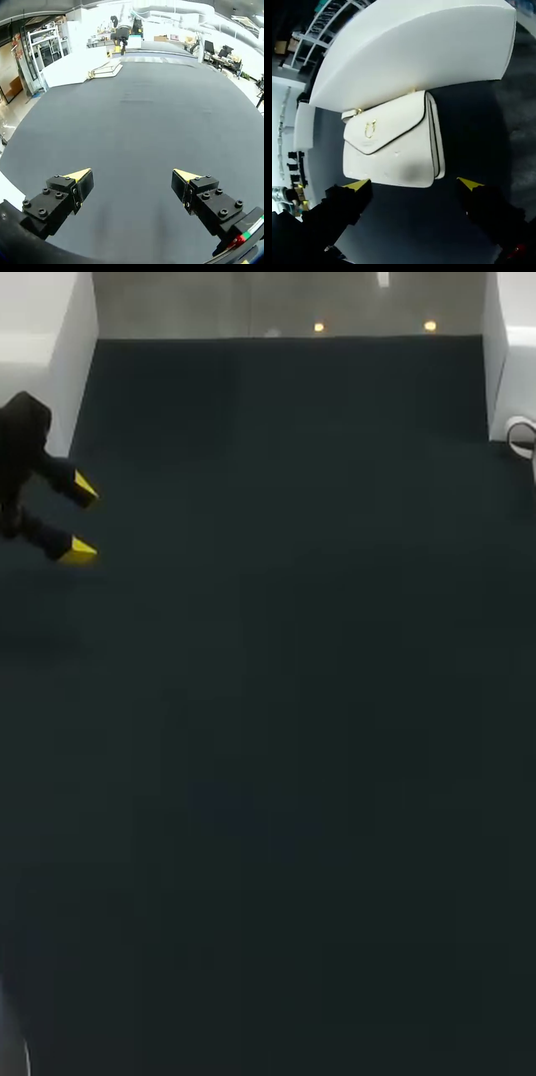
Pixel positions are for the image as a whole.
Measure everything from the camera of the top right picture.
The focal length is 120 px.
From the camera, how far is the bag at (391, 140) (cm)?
15.5
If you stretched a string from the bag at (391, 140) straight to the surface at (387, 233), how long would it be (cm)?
26.9
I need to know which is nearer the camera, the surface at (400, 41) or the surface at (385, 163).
surface at (400, 41)
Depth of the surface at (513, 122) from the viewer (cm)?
11.8
